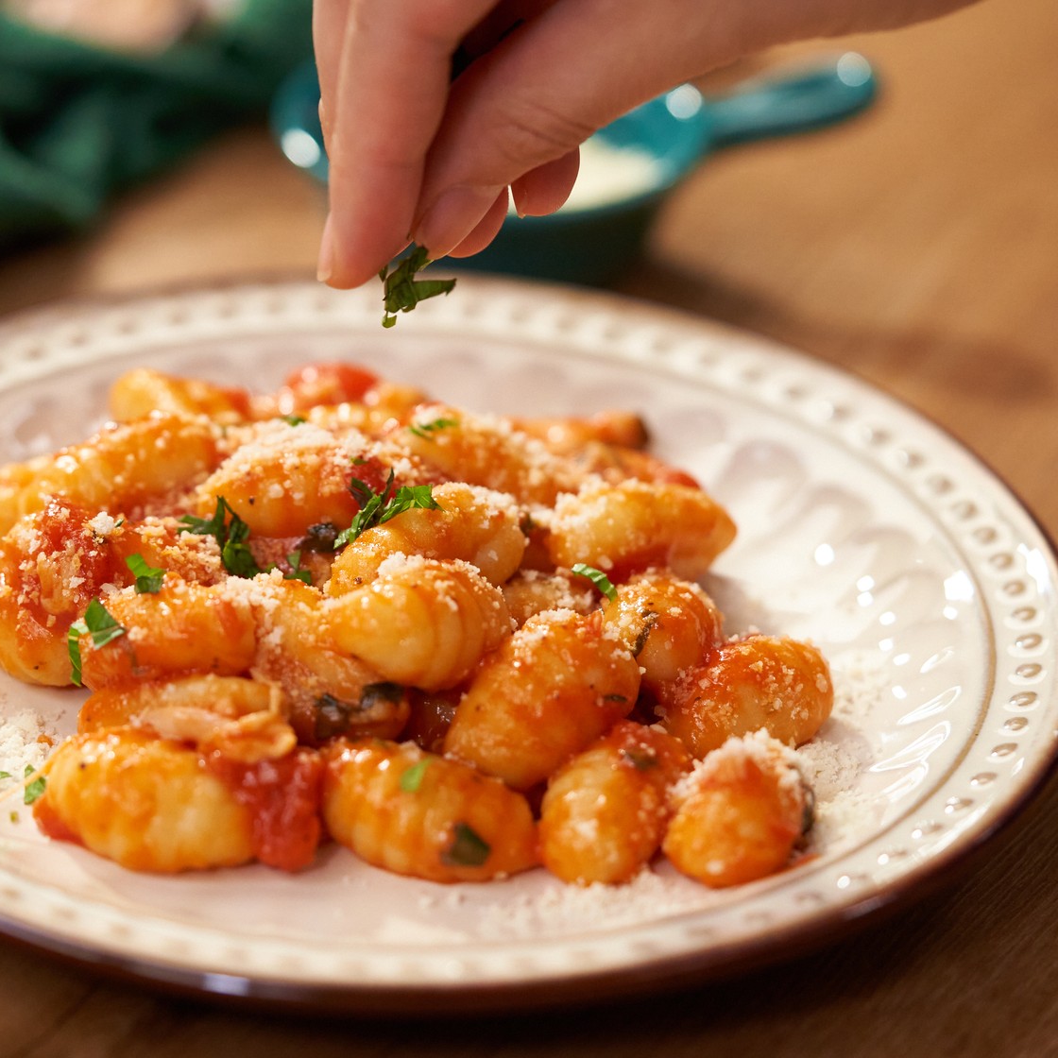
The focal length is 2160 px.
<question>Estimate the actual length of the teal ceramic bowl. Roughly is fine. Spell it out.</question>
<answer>Six inches.</answer>
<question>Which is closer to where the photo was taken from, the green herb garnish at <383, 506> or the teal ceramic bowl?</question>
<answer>The green herb garnish.</answer>
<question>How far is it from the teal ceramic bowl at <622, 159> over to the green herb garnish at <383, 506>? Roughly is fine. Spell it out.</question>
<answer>Nine inches.</answer>
